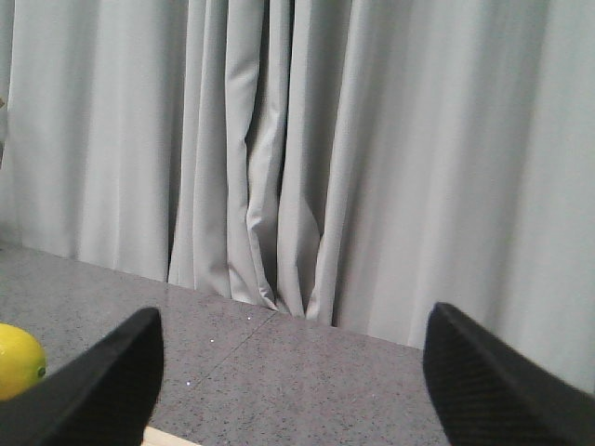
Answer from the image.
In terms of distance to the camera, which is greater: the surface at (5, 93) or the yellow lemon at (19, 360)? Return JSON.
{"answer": "surface at (5, 93)"}
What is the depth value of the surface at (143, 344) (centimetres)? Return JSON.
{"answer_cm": 10.0}
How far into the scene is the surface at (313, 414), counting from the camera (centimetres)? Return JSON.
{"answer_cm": 46.3}
